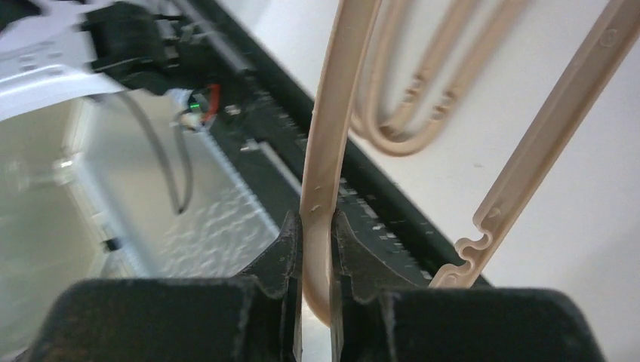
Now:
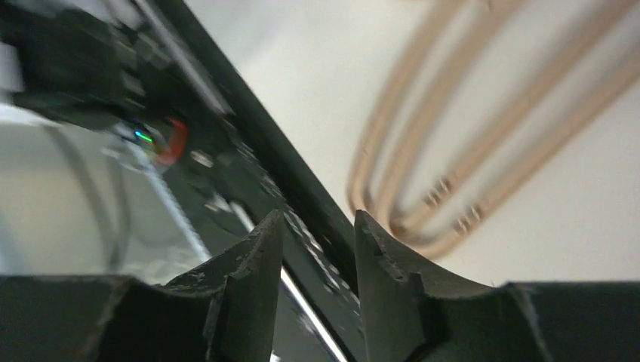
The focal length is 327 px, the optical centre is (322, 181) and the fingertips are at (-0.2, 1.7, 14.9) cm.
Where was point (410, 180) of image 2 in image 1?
[390, 82]
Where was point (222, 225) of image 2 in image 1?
[254, 162]
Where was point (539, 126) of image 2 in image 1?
out of view
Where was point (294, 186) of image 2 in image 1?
[304, 116]
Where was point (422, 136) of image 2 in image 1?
[394, 40]
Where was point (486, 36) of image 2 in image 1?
out of view
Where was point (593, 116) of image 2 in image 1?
out of view
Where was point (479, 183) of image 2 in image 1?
[451, 69]
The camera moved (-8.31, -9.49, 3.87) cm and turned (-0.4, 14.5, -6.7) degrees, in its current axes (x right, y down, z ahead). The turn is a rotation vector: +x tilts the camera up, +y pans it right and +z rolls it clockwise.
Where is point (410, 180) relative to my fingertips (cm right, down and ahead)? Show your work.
Same point in image 1: (390, 82)
Lens distortion: small
With the camera's turn undone = (390, 82) rotated by (0.4, -14.5, 6.7) degrees = (317, 86)
Shift in y = 86 − 180 = -94 px
Pixels from centre = 86 − 181 = -95 px
Depth = (focal length × move down − pixels from centre × move ahead) ÷ shift = (327 × (-9.49) − (-95) × 3.87) ÷ (-94) = (-3103.23 − (-367.65)) ÷ (-94) = -2735.58 ÷ (-94) = 29.1 cm
Right of the camera = (x − centre x) × depth ÷ focal length = (410 − 322) × 29.1 ÷ 327 = 7.8 cm
Down from the camera = (y − centre y) × depth ÷ focal length = (180 − 181) × 29.1 ÷ 327 = -0.1 cm
From the fingertips = (right, down, depth) − fingertips = (7.8, -0.1, 29.1) − (-0.2, 1.7, 14.9) = (8.0, -1.8, 14.2) cm
If I closed now, would that point be between the fingertips? no
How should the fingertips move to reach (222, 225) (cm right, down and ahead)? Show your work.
Same point in image 1: (254, 162)
Lens distortion: small
With the camera's turn undone = (254, 162) rotated by (0.4, -14.5, 6.7) degrees = (164, 144)
Shift in y = 144 − 225 = -81 px
Pixels from centre = 144 − 181 = -37 px
Depth = (focal length × move down − pixels from centre × move ahead) ÷ shift = (327 × (-9.49) − (-37) × 3.87) ÷ (-81) = (-3103.23 − (-143.19)) ÷ (-81) = -2960.04 ÷ (-81) = 36.5 cm
Right of the camera = (x − centre x) × depth ÷ focal length = (222 − 322) × 36.5 ÷ 327 = -11.2 cm
Down from the camera = (y − centre y) × depth ÷ focal length = (225 − 181) × 36.5 ÷ 327 = 4.9 cm
From the fingertips = (right, down, depth) − fingertips = (-11.2, 4.9, 36.5) − (-0.2, 1.7, 14.9) = (-11.0, 3.2, 21.6) cm
If I closed now, would that point be between the fingertips? no
